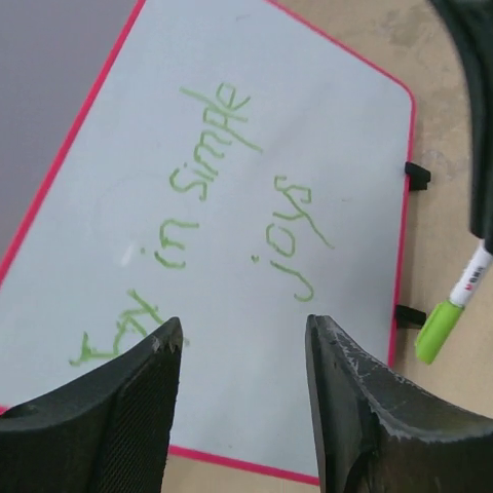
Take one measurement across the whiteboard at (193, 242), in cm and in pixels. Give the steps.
True size ≈ 29.4 cm
Edge pixels: (52, 168), (391, 346)
Apparent size = sqrt((391 - 52)^2 + (346 - 168)^2) = 383 px
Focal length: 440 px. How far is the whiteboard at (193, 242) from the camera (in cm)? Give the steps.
Distance = focal length * true size / apparent size = 440 * 29.4 / 383 = 33.8 cm
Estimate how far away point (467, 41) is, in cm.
17.4
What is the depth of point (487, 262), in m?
0.22
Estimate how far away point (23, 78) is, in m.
0.55
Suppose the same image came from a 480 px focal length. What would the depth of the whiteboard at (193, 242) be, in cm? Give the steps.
Distance = focal length * true size / apparent size = 480 * 29.4 / 383 = 36.8 cm
